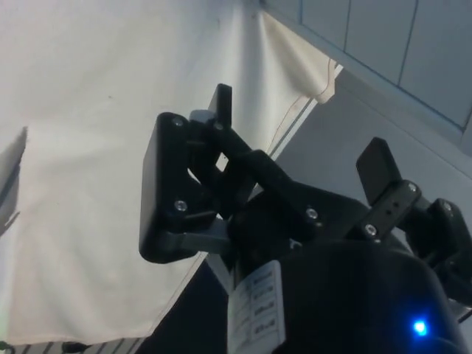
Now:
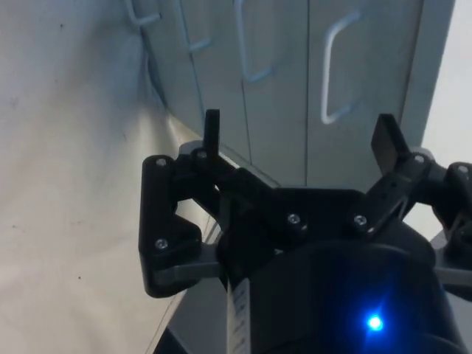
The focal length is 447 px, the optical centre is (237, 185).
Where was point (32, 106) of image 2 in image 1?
out of view
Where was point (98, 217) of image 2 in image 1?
[181, 106]
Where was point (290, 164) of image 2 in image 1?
[391, 42]
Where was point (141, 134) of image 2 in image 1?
[232, 25]
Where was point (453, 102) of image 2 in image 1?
out of view
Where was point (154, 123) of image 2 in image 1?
[246, 16]
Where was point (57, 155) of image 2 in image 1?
[157, 31]
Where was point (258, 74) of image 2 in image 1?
out of view
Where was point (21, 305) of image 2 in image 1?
[103, 178]
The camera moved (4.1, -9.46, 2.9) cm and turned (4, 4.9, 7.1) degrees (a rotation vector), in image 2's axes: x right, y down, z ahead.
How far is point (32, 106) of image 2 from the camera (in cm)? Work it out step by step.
Same point in image 1: out of view, so can't triangulate
Depth ≈ 45.4 cm
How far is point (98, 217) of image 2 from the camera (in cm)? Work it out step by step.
Same point in image 1: (181, 106)
Lens distortion: small
Without the rotation = (181, 106) rotated by (-4, -4.9, -7.1) degrees = (135, 147)
Shift in y = 147 − 217 = -70 px
Pixels from centre = 147 − 185 = -38 px
Depth = (focal length × move down − pixels from centre × move ahead) ÷ shift = (447 × (-9.46) − (-38) × 2.9) ÷ (-70) = (-4228.62 − (-110.2)) ÷ (-70) = -4118.42 ÷ (-70) = 58.8 cm
